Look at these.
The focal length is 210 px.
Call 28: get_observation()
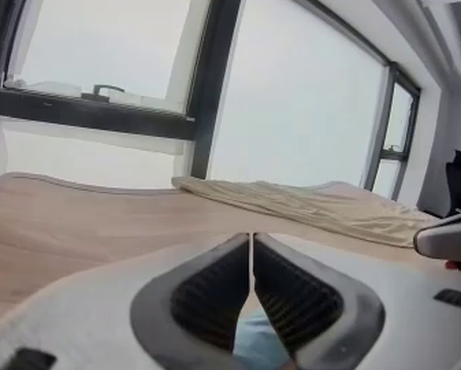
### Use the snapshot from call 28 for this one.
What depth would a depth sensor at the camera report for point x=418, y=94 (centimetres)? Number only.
181.7

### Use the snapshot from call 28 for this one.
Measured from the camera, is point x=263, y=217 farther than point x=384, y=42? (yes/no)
No.

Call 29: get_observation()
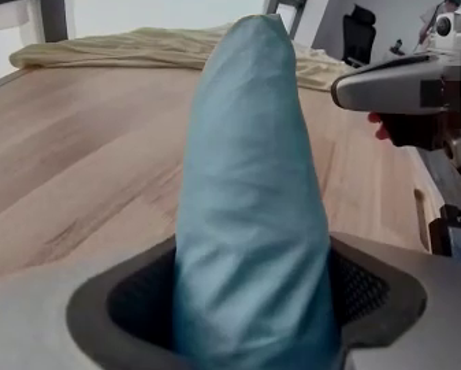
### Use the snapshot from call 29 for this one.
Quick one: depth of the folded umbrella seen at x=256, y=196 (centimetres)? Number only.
9.8

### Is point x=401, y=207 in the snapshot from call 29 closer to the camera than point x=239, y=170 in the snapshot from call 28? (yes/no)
Yes.

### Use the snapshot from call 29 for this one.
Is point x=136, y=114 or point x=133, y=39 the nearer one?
point x=136, y=114

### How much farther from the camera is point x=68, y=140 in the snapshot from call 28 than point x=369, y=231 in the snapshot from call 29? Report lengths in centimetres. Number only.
51.4

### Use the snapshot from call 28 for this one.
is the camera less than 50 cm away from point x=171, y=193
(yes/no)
No.

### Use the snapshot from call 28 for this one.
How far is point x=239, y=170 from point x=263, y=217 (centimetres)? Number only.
62.0

